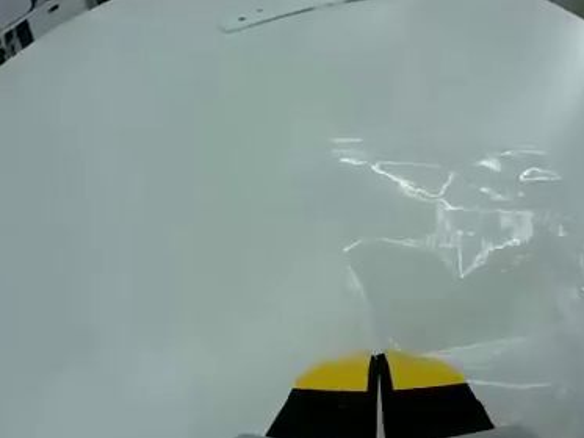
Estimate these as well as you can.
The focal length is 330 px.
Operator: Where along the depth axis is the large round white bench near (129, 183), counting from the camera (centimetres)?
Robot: Roughly 22.8 centimetres.
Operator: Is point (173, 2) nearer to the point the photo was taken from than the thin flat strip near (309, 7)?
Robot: Nope.
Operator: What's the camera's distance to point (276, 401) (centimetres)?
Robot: Around 13.7 centimetres.
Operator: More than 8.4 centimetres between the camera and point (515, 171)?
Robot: Yep.
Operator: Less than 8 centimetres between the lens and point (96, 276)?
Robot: Nope.
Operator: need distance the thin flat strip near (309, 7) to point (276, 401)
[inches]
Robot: Roughly 18.4 inches in a straight line.
